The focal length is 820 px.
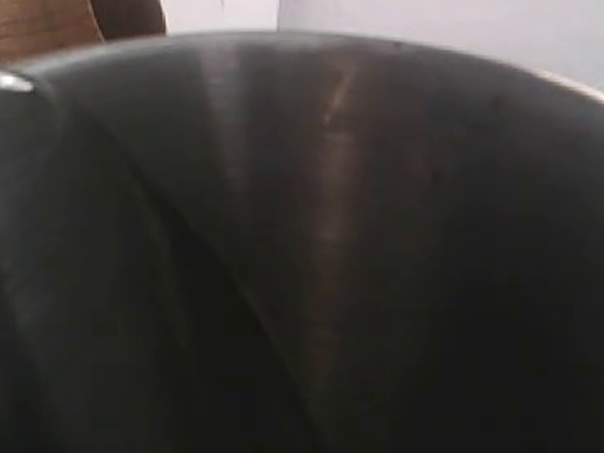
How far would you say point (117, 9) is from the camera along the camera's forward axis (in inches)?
15.44

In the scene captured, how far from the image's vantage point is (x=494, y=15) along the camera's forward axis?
80.9 centimetres

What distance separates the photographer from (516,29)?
79.2 cm

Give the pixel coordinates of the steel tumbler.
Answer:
(270, 336)

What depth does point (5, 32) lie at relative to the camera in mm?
355

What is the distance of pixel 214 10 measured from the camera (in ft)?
2.335

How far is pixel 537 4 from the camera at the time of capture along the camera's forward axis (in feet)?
2.605

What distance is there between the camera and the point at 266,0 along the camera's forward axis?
85.8cm

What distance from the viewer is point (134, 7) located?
0.395 m
